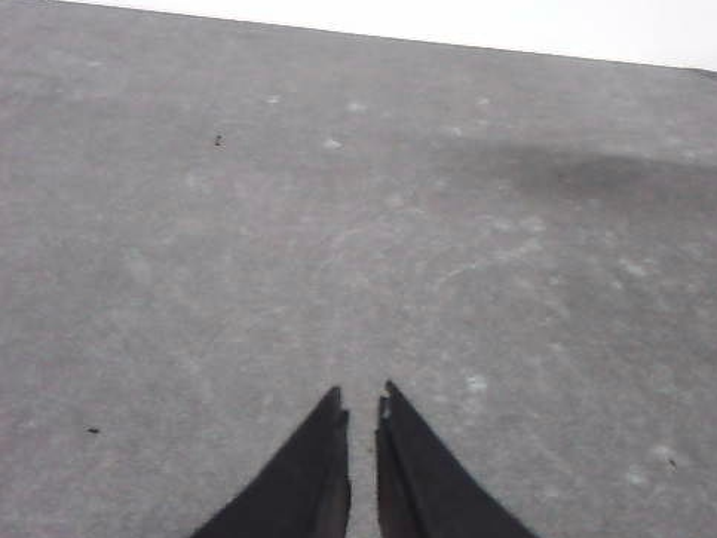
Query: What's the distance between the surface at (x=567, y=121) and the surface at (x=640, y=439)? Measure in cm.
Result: Around 34.2cm, point to point.
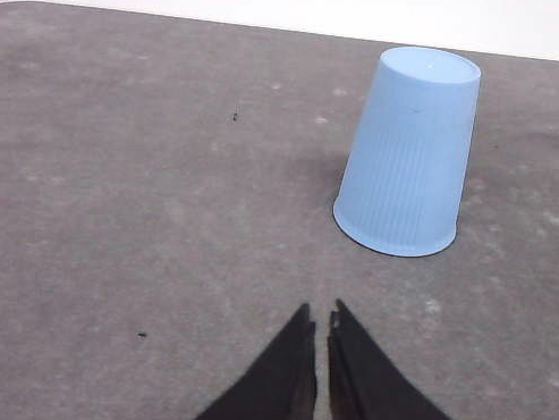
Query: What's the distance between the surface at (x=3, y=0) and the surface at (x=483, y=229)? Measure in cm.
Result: Around 67.0cm, point to point.
